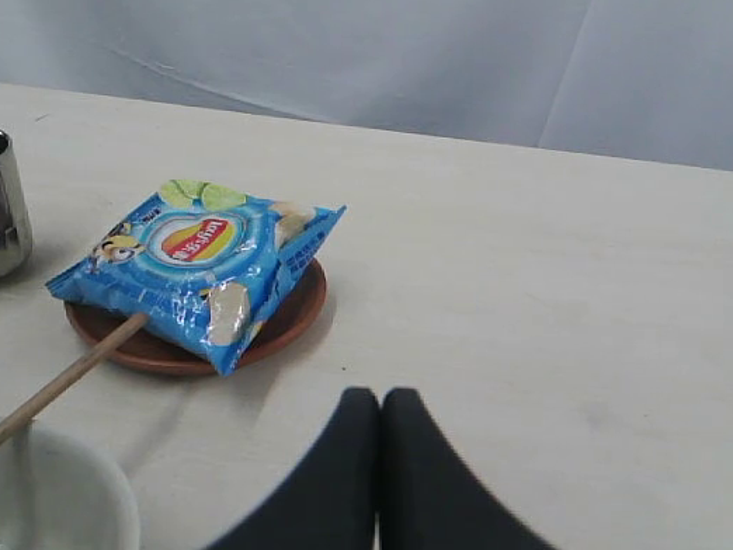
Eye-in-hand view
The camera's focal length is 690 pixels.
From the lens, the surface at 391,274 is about 49.1 cm away.
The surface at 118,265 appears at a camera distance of 39.4 cm.
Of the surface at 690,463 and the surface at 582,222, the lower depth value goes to the surface at 690,463.
